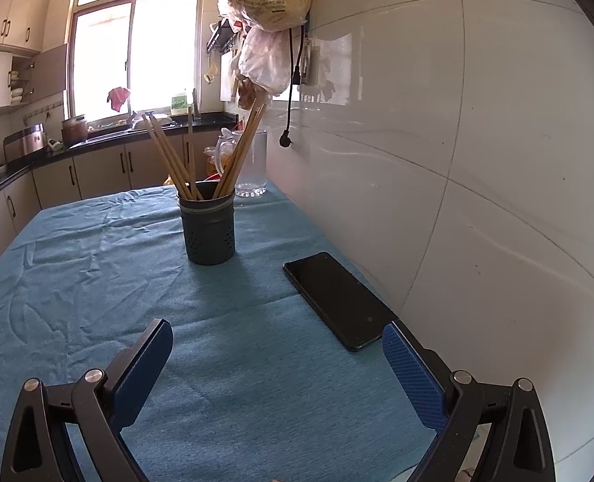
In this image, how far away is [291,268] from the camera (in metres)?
0.353

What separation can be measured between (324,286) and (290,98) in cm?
65.6

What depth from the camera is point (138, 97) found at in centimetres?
153.1

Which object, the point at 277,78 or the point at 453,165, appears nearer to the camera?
the point at 453,165

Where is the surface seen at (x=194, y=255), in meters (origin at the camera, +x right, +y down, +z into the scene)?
(-0.146, 0.021, 0.347)

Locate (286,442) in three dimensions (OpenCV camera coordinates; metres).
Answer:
(-0.005, 0.160, 0.159)

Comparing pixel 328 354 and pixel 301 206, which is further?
pixel 301 206

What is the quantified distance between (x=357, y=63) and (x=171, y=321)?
22.26 inches

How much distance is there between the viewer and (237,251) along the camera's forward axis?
0.391 metres

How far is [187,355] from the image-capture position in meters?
0.221

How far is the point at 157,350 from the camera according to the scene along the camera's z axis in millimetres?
86

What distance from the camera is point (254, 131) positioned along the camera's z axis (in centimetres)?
33.5

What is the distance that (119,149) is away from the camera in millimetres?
1202

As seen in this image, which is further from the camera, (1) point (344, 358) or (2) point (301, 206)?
(2) point (301, 206)

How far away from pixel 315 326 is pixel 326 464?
15.4cm

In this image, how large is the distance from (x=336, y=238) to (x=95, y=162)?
4.863 ft

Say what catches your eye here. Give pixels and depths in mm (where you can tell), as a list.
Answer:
- black phone (339, 299): 303 mm
- white tiled wall (471, 167): 284 mm
- glass jug (251, 163)
- dark grey perforated utensil holder (208, 228): 325 mm

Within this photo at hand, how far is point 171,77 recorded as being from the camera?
156.4 centimetres
